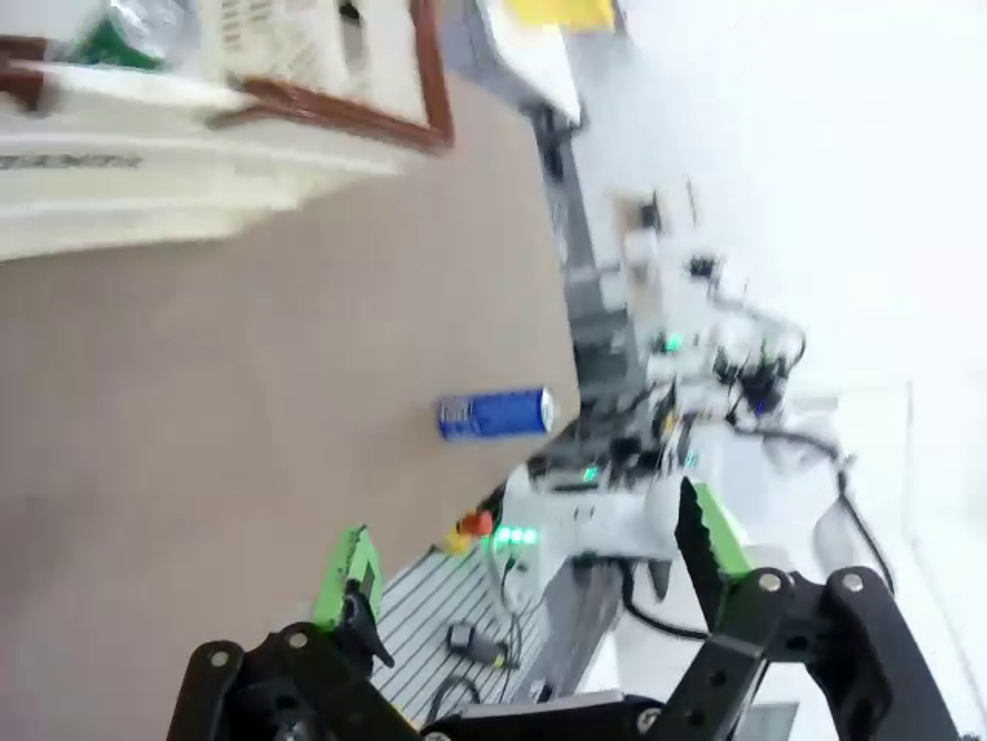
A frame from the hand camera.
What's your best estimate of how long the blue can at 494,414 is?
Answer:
13.5 cm
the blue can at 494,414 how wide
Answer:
4.9 cm
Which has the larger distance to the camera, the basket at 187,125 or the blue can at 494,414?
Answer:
the blue can
